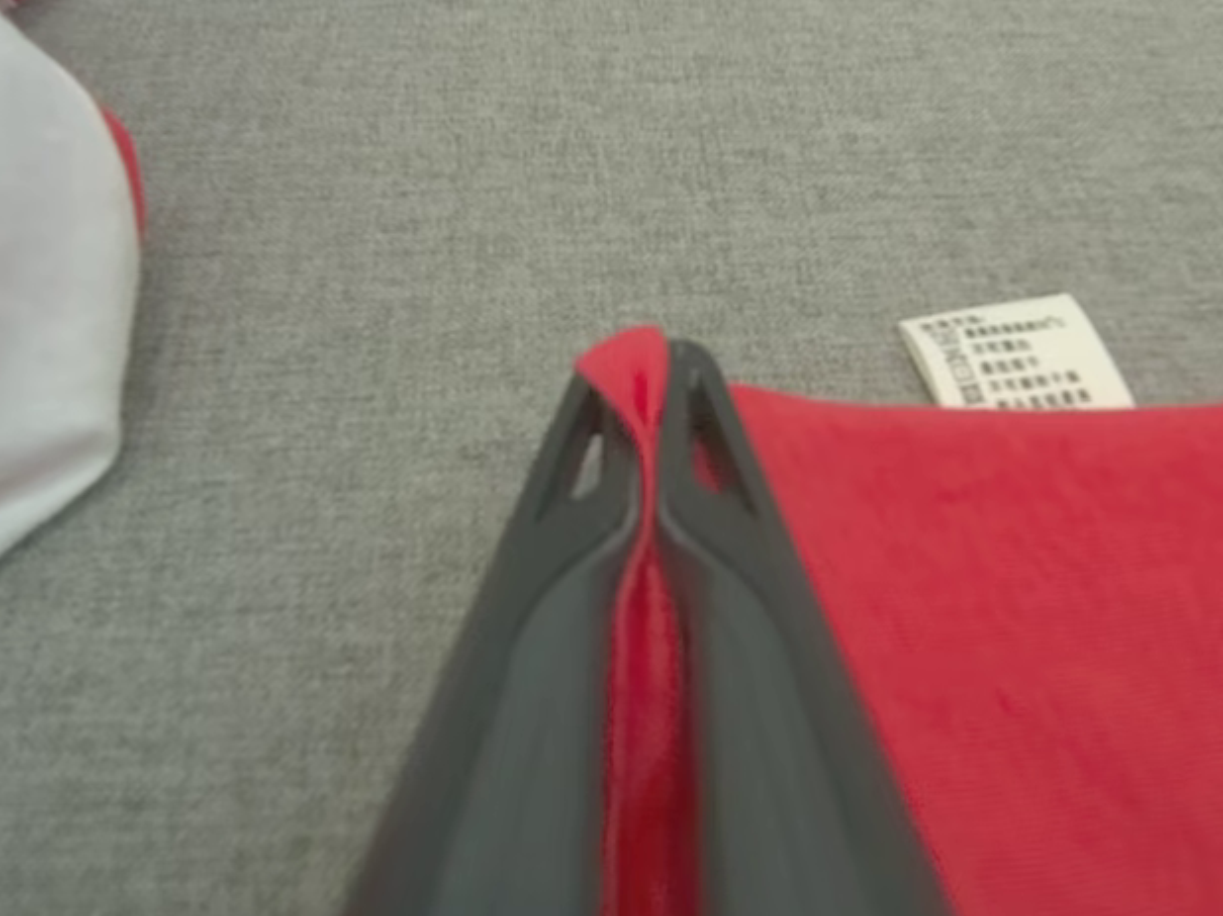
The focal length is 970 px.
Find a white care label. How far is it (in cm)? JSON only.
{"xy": [1016, 355], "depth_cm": 13.1}
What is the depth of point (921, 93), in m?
0.166
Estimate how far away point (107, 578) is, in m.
0.111
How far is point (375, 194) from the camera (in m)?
0.149
